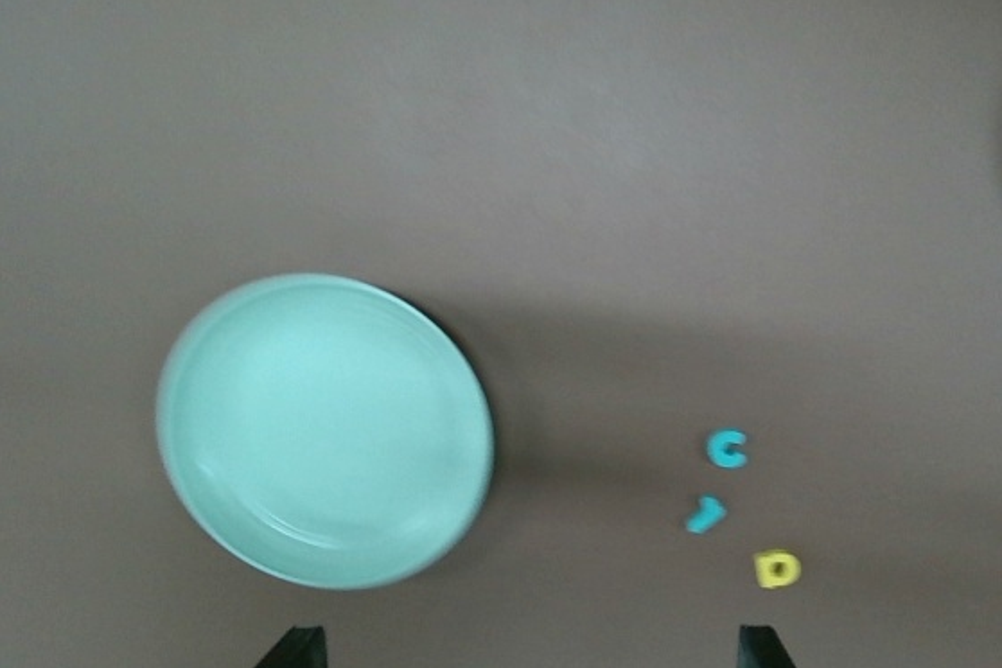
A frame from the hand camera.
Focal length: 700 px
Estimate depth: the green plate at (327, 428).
Roughly 17.3 in.
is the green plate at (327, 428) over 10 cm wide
yep
